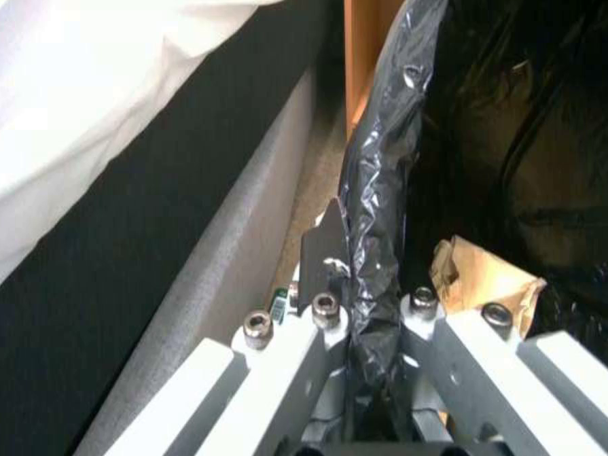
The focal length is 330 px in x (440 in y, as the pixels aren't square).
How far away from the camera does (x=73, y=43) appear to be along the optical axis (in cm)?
15.6

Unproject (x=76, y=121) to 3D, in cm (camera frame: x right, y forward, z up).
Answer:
(-11.4, 16.3, 4.0)

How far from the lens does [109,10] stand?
173mm

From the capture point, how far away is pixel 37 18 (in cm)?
14.0

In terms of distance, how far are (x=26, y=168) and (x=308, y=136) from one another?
18.00 inches

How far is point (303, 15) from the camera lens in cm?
45.1

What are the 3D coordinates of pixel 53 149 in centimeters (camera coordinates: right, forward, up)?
(-12.0, 15.6, 2.8)

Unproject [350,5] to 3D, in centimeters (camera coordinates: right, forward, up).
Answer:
(8.0, 55.3, 28.4)

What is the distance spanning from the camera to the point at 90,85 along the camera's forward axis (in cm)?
16.7

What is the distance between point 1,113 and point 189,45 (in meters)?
0.130

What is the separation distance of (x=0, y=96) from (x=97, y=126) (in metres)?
0.045

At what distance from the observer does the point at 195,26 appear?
0.243 m

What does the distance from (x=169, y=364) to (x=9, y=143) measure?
16.0 centimetres

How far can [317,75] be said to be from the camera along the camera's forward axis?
575 mm

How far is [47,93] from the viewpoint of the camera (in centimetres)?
14.9

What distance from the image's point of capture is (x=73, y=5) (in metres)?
0.153

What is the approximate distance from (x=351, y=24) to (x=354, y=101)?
12.3cm
